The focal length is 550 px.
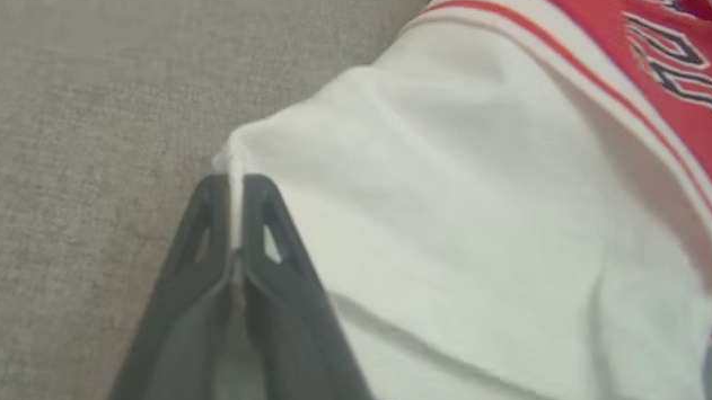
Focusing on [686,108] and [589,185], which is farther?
[686,108]

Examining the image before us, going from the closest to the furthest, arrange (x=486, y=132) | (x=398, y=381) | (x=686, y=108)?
1. (x=398, y=381)
2. (x=486, y=132)
3. (x=686, y=108)

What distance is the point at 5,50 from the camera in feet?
0.403

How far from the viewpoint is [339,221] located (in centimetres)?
12.2

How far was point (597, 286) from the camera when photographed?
0.468 feet

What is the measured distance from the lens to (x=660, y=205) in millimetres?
151

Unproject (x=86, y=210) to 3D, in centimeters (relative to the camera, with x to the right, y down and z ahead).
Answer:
(-5.7, 0.3, 11.1)

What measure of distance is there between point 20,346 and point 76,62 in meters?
0.072

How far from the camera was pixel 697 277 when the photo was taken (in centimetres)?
14.9

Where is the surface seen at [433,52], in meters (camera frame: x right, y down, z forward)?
(0.020, -0.039, 0.148)

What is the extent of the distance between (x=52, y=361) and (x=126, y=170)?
0.044 metres

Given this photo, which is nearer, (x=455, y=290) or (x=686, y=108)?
(x=455, y=290)

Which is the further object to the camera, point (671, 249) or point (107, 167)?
point (671, 249)

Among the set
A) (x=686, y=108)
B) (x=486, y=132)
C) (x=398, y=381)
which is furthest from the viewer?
(x=686, y=108)

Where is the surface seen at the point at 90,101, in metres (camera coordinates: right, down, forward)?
(-0.064, -0.024, 0.125)

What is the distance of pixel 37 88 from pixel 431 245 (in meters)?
0.100

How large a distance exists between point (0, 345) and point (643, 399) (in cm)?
12.9

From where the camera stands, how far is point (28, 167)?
0.362 ft

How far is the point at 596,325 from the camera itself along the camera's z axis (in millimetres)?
138

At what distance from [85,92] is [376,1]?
109 mm

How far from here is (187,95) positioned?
5.41 inches

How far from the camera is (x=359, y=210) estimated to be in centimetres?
12.5

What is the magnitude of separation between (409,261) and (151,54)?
8.5 centimetres
